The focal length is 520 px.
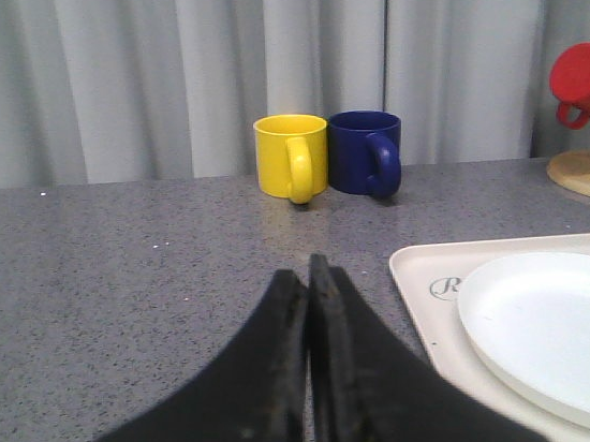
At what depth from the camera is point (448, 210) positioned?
579mm

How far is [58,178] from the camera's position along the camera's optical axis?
2.382 feet

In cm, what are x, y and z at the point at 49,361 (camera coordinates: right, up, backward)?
(-17.5, -9.9, -39.1)

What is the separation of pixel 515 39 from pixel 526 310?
1.256ft

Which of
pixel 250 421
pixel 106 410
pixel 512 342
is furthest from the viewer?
pixel 512 342

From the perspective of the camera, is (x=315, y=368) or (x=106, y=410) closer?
(x=315, y=368)

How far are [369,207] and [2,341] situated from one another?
370 mm

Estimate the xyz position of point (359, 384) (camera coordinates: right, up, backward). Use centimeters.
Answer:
(0.9, -2.2, -7.3)

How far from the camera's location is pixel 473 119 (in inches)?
27.10

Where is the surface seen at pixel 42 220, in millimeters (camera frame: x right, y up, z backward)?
(-285, 1, -606)

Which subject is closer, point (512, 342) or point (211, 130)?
point (512, 342)

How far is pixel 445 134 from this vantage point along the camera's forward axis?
2.313 ft

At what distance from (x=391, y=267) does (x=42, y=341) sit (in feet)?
0.92

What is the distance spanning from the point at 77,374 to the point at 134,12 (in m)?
0.45

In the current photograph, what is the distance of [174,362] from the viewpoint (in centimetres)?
38.1

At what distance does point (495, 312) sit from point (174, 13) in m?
0.49

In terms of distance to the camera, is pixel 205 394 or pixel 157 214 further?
pixel 157 214

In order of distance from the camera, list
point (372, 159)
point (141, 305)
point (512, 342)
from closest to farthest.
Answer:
point (512, 342) → point (141, 305) → point (372, 159)

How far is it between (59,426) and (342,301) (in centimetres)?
30.1

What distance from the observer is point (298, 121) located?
66.0 cm

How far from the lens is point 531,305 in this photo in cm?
41.8

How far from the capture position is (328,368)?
9.2 cm

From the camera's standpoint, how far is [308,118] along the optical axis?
0.66 metres
